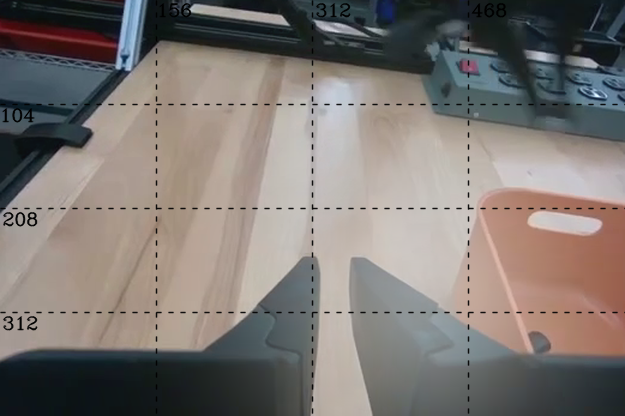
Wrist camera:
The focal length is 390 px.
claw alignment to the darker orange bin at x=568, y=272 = Right: 17.1 centimetres and down: 8.0 centimetres.
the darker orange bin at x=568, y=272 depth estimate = 26.0 centimetres.
